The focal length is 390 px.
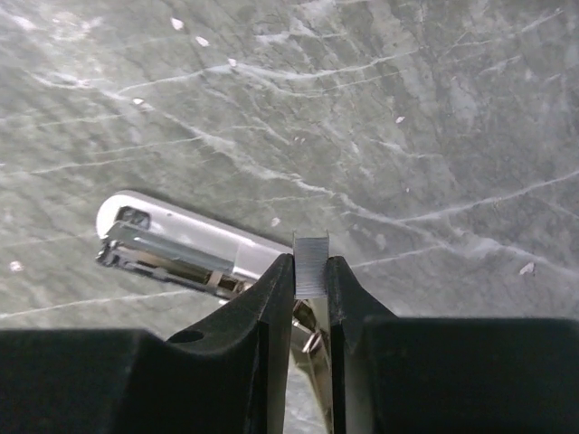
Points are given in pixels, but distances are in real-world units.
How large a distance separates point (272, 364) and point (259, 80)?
118mm

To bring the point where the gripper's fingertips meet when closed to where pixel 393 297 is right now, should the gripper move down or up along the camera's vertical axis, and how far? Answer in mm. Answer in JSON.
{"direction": "down", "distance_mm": 27}

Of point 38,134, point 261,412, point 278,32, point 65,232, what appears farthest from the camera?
point 65,232

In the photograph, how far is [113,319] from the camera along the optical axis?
22.4 centimetres

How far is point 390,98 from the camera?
16.5cm

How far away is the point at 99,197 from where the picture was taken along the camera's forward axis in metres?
0.190

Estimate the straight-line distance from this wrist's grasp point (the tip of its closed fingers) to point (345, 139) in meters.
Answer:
0.060

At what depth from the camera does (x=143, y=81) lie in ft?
0.541

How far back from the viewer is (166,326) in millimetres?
226

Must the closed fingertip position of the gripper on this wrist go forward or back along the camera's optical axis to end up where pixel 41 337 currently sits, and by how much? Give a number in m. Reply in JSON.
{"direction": "back", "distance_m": 0.113}

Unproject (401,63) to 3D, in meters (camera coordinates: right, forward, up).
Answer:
(0.046, 0.158, 0.064)

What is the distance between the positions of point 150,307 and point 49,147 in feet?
0.307

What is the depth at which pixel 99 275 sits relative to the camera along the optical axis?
21.0 centimetres

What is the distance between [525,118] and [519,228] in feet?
0.191

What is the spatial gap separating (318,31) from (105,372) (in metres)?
0.150

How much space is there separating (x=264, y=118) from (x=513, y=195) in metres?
0.126

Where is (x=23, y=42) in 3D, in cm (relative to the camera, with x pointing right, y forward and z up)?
(-10.2, 16.0, 6.7)

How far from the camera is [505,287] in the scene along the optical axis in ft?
0.691

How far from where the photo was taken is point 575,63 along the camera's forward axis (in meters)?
0.155

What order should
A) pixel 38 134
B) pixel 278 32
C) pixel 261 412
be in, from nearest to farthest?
pixel 261 412 → pixel 278 32 → pixel 38 134

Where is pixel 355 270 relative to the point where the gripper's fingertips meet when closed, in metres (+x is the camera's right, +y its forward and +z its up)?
(0.027, 0.058, -0.011)

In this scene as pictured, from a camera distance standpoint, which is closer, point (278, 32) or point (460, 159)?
point (278, 32)

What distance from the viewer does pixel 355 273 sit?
0.208m

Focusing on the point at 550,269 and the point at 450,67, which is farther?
the point at 550,269

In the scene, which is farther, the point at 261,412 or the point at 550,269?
the point at 550,269

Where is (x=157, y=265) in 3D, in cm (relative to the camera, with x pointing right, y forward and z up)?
(-5.7, 17.7, -2.1)

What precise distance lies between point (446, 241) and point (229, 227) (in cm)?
11.1
